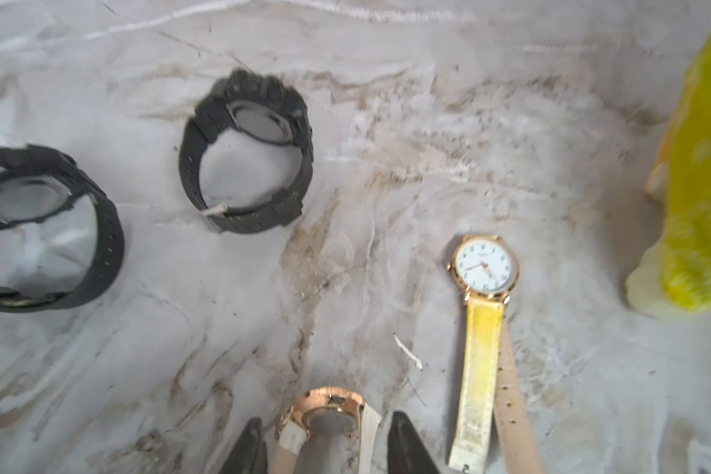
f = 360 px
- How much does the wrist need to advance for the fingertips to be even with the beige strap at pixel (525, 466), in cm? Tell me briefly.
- Approx. 2.7 cm.
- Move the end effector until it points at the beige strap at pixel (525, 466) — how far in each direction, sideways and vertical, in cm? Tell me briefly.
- You'd go 8.2 cm right and 5.6 cm down.
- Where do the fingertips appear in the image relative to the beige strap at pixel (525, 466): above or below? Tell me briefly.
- In the image, the fingertips are above the beige strap at pixel (525, 466).
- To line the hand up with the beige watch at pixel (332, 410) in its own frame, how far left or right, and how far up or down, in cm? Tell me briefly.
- It's 0.5 cm right and 4.9 cm down.
